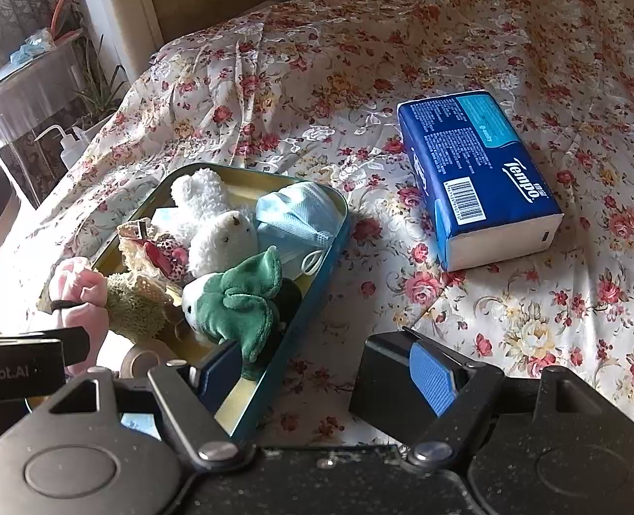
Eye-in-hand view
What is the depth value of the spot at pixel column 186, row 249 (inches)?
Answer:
Somewhere near 11.3 in.
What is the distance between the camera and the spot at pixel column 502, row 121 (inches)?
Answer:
10.8 in or so.
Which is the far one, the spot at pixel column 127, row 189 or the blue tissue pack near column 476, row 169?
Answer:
The spot at pixel column 127, row 189 is further.
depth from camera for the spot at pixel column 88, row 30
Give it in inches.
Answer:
It's roughly 26.6 in from the lens.
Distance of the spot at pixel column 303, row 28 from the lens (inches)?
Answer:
The depth is 17.3 in.
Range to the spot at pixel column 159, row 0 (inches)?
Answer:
Roughly 18.4 in from the viewpoint.
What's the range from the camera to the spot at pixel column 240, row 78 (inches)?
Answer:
It's about 15.8 in away.
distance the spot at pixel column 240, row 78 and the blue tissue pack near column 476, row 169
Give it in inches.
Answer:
It's about 11.8 in.
